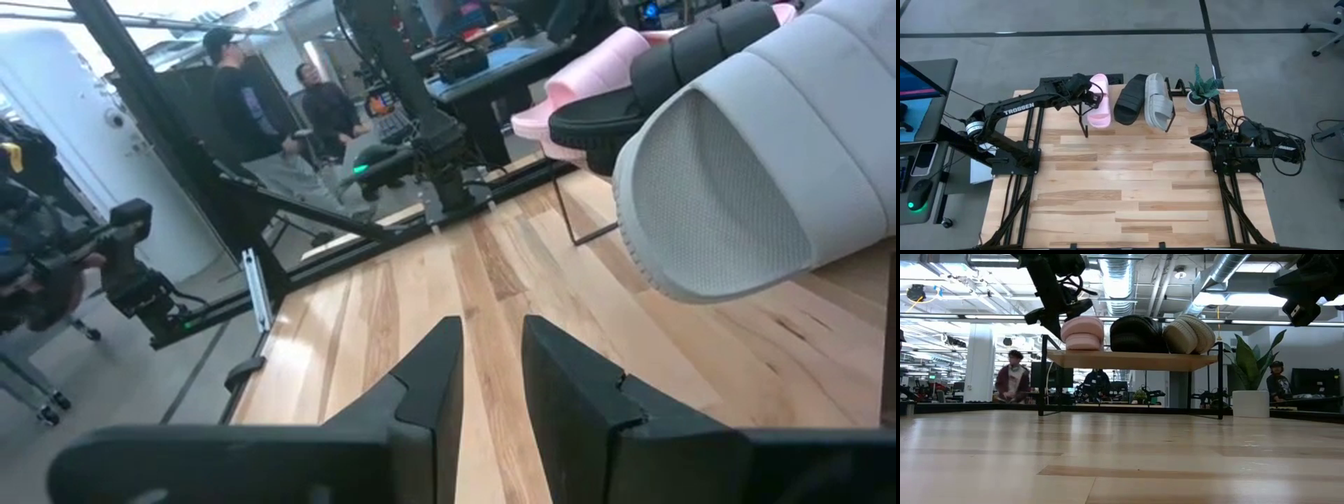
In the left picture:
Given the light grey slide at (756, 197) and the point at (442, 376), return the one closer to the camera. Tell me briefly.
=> Should be the point at (442, 376).
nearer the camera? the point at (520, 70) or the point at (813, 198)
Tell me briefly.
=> The point at (813, 198) is closest.
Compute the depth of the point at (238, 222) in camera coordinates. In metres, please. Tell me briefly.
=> Close to 0.77 m.
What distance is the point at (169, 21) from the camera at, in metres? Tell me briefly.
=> I'd say 3.98 m.
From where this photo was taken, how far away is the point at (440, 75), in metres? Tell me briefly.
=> Depth: 1.24 m.
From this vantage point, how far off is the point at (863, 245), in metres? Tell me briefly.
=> Close to 0.17 m.
